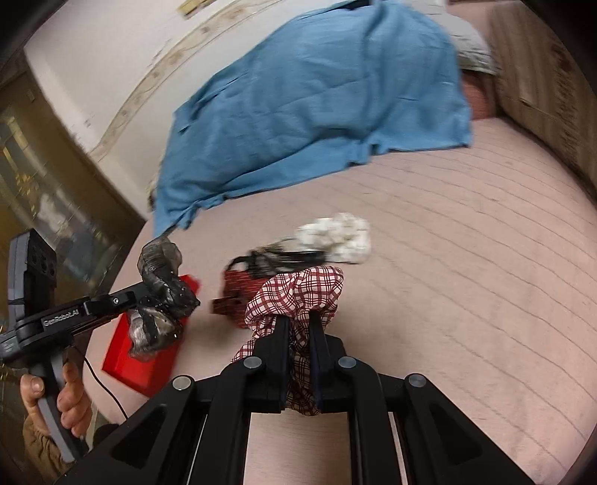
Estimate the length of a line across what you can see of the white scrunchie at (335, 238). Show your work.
True span ≈ 9.1 cm
Opposite edges: (295, 238), (369, 238)
Span in the image = 369 - 295 = 74 px
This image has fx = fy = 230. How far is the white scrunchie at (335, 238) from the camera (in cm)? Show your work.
Depth = focal length × true span / span in the image = 230 × 9.1 / 74 = 28.3 cm
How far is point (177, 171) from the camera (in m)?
0.632
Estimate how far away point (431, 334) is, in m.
0.187
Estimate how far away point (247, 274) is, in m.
0.318
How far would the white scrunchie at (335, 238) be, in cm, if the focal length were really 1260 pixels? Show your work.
Depth = focal length × true span / span in the image = 1260 × 9.1 / 74 = 154.9 cm
